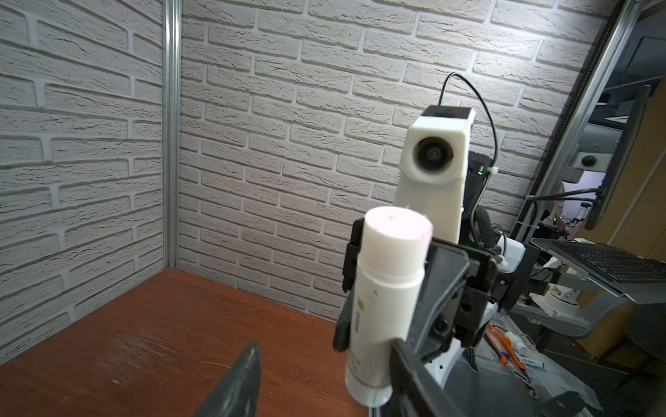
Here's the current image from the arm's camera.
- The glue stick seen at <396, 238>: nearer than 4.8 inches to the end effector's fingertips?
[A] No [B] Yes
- [B] Yes
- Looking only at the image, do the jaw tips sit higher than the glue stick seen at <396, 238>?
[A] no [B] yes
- [A] no
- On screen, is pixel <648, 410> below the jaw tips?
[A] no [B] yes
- [B] yes
